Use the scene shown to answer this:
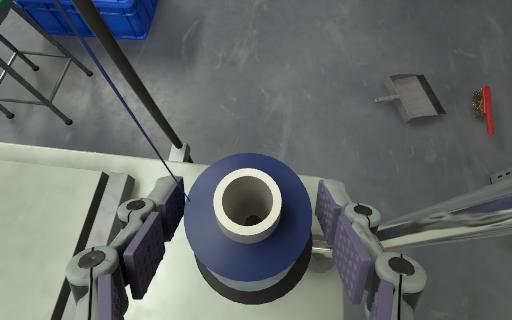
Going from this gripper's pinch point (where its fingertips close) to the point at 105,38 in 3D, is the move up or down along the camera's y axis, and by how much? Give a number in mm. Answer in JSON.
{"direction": "up", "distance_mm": 102}

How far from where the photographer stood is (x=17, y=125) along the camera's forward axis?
3.995ft

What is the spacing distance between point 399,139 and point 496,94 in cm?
58.9

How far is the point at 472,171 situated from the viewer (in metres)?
1.162

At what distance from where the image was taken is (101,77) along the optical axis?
4.347 feet

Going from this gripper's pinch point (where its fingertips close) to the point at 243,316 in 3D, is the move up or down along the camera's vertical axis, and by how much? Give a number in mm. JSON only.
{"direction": "down", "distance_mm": 132}

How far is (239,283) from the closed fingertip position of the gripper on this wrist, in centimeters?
3.6

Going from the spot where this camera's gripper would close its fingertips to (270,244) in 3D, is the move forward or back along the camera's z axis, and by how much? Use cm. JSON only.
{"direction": "back", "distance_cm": 3.3}

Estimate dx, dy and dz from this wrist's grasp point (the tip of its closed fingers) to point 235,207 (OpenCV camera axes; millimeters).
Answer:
(-8, 0, 1)

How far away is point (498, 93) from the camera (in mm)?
1321

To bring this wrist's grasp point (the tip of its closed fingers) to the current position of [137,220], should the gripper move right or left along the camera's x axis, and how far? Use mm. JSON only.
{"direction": "left", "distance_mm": 45}

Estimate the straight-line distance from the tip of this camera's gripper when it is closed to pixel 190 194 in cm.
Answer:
3.6

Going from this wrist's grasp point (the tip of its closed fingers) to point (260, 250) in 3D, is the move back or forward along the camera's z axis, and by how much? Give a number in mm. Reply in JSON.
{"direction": "back", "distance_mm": 34}

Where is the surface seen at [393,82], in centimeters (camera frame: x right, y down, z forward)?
(68.6, -38.6, 133.3)

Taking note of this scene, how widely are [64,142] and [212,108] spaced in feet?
2.201

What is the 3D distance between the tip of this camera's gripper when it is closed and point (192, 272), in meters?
0.184

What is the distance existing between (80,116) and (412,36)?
174.5 cm

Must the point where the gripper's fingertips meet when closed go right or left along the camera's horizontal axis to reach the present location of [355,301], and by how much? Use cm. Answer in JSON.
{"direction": "right", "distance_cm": 3.9}

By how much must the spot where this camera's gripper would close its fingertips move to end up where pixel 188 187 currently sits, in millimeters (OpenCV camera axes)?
(-77, 8, 180)

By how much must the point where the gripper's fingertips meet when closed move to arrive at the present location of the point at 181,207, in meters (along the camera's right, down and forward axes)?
(-0.037, 0.001, 0.005)
